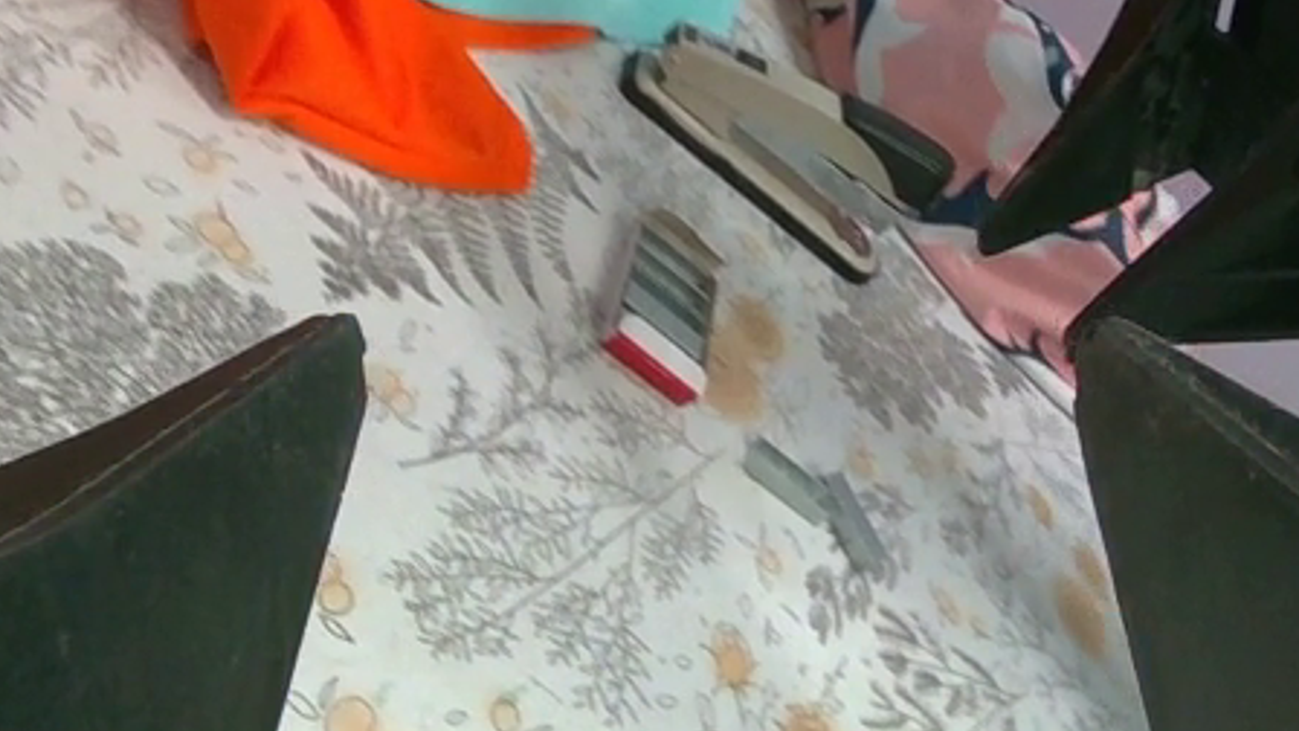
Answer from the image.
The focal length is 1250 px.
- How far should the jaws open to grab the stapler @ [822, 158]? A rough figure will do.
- Probably around 58 mm.
